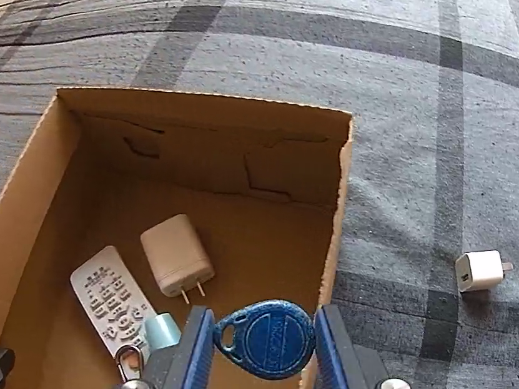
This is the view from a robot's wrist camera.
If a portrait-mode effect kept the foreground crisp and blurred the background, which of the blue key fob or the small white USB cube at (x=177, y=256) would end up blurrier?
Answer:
The small white USB cube.
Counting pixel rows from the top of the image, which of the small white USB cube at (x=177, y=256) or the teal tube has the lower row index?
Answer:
The small white USB cube.
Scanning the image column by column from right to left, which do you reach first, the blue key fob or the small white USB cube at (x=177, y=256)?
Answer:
The blue key fob.
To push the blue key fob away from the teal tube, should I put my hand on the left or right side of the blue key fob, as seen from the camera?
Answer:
Left.
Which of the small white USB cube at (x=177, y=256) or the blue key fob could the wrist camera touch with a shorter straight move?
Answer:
The blue key fob.
